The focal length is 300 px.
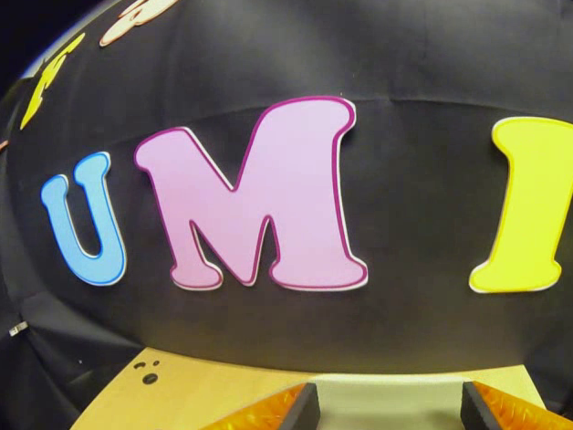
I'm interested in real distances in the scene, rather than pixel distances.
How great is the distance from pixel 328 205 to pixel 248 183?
11.8 cm

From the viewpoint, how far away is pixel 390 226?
14.60 inches

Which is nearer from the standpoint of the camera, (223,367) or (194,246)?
(194,246)

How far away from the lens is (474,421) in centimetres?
7.6

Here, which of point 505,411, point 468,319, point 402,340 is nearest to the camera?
point 505,411

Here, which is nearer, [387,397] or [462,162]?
[387,397]

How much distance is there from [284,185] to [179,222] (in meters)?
0.201

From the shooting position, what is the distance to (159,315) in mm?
625

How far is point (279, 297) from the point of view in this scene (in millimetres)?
480

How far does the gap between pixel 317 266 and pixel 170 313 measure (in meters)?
0.403

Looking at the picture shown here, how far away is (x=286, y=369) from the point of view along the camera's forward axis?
1.978ft

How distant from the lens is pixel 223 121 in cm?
39.2

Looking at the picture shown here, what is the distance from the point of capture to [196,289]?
52.8 cm

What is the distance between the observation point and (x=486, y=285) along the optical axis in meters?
0.350

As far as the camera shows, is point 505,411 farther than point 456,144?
No

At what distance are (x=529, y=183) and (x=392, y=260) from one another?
0.229m

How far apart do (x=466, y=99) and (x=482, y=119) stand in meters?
0.034

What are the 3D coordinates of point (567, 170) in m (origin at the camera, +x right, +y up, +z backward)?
(0.350, 0.091, -0.247)

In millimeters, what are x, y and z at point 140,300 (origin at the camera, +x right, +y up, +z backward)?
(-371, -200, -614)

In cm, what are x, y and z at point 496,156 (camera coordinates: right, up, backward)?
(24.8, 9.6, -28.9)

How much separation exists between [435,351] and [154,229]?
58.1cm

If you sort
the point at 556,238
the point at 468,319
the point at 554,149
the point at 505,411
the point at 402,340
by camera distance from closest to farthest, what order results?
the point at 505,411, the point at 554,149, the point at 556,238, the point at 468,319, the point at 402,340

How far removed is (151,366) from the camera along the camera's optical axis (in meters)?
0.761
